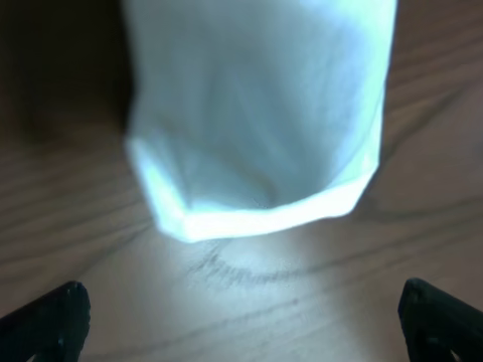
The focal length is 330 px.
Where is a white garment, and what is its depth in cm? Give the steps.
Position in the image: (254, 140)
Opposite edges: (131, 121), (380, 121)
Apparent span = 380 - 131 = 249 px
Real span ≈ 13.4 cm
Distance from the camera = focal length × real span / apparent span = 330 × 13.4 / 249 = 17.8 cm
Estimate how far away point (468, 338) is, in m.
0.067
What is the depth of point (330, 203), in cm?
18.9
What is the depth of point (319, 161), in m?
0.181
